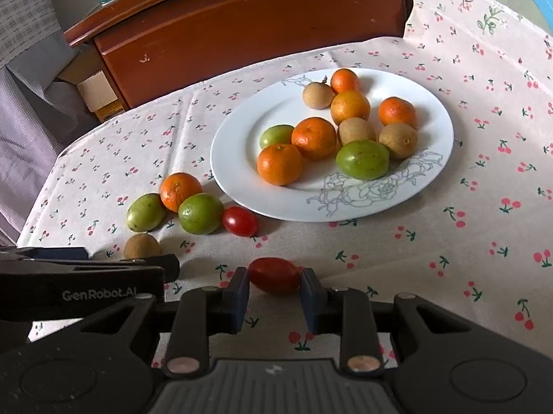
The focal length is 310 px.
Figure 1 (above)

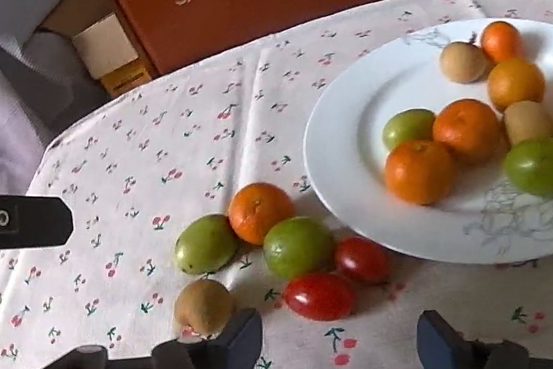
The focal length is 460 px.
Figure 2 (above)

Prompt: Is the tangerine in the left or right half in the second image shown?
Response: Right

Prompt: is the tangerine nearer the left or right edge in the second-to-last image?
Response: Left

